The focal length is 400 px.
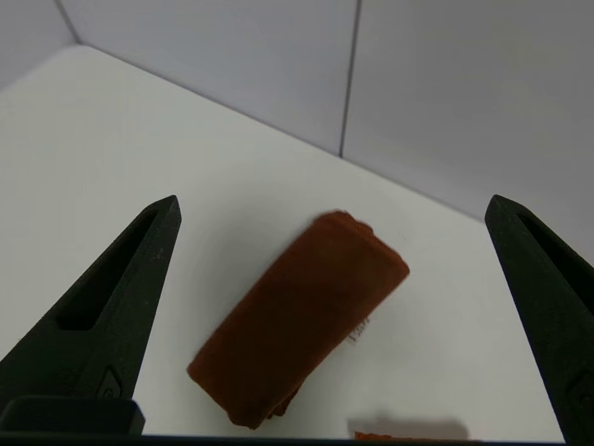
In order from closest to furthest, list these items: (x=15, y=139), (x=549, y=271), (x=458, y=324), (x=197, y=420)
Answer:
(x=549, y=271) → (x=197, y=420) → (x=458, y=324) → (x=15, y=139)

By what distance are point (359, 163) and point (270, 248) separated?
14.4 cm

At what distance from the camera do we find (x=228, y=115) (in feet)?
1.68

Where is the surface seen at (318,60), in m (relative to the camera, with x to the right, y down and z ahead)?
(0.020, -0.150, 0.373)

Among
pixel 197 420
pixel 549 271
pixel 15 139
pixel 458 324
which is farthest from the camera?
pixel 15 139

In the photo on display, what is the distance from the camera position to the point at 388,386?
321 millimetres

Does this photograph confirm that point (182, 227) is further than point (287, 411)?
Yes

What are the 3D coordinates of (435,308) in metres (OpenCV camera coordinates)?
(0.127, 0.078, 0.365)

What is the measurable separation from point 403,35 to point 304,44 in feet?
0.32

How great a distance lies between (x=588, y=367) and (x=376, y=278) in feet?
0.92

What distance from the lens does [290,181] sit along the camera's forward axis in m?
0.45

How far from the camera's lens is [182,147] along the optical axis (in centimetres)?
47.6

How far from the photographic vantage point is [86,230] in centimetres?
39.8

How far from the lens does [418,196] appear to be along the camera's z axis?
0.44 m

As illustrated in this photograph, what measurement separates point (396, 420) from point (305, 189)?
0.795ft

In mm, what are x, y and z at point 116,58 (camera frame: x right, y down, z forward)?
(-258, -234, 573)

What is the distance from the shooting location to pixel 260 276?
376 millimetres

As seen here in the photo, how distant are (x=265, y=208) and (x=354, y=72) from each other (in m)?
0.16

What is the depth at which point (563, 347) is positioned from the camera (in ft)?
0.28

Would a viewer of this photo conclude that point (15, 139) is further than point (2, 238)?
Yes

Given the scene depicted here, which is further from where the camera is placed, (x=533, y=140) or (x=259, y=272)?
(x=259, y=272)

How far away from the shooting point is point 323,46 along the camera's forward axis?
1.176 ft

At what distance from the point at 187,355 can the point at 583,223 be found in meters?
0.35
